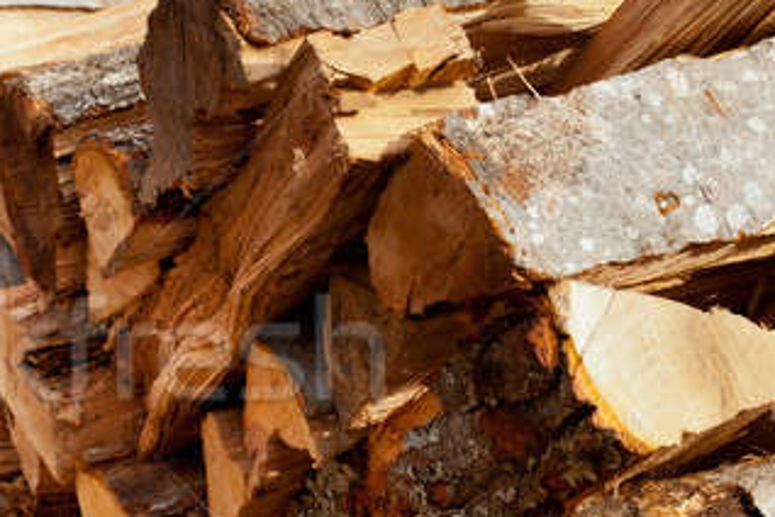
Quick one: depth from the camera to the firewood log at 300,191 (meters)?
~1.163 m
